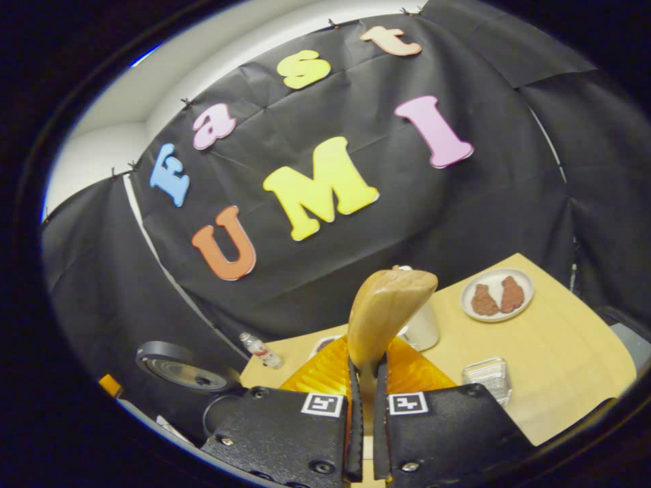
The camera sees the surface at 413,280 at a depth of 8.2 cm.
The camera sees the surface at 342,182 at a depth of 73.1 cm.
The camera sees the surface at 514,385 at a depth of 18.9 cm.
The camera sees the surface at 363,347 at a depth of 9.2 cm.
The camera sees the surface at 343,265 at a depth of 79.7 cm.
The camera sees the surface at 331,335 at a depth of 70.0 cm.
